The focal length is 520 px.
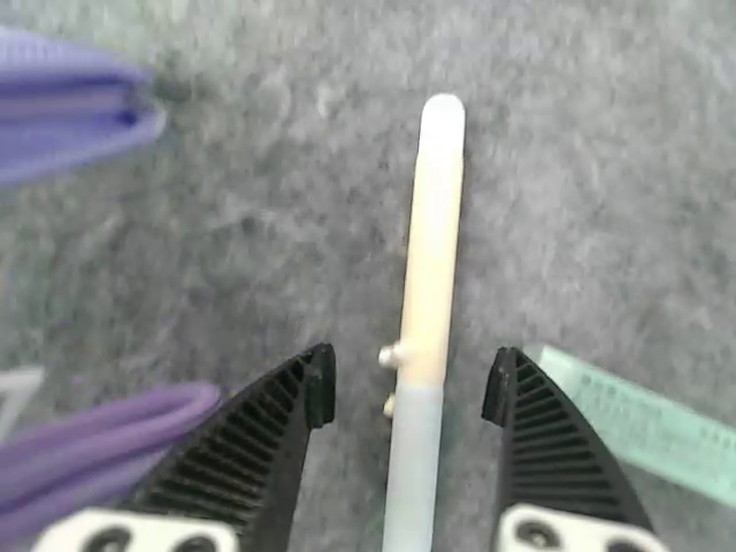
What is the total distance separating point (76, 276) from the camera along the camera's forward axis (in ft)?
0.450

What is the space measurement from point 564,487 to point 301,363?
0.059m

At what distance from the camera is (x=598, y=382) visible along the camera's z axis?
12.8 cm

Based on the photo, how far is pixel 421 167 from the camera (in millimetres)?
133

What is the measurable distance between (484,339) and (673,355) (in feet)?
0.163

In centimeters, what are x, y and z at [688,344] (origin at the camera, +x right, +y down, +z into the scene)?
(8.1, 1.8, 13.7)

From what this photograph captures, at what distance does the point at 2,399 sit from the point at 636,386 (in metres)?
0.165

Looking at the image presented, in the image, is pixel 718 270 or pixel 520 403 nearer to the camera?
pixel 520 403

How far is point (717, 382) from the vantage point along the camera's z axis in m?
0.137

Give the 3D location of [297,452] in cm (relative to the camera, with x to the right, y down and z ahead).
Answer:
(-1.6, 3.4, 10.2)

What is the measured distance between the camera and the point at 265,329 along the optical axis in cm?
13.7

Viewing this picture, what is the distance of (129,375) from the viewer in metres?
0.135

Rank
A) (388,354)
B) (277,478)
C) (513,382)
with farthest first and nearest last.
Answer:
1. (388,354)
2. (513,382)
3. (277,478)

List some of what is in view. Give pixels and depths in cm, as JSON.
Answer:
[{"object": "white plastic pen", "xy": [437, 230], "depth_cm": 12.9}, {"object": "green ruler", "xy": [644, 427], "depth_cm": 12.0}]

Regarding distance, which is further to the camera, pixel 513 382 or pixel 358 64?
pixel 358 64

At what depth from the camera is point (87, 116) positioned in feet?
0.445

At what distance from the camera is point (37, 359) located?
0.444 feet

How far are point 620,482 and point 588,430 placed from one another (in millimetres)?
13
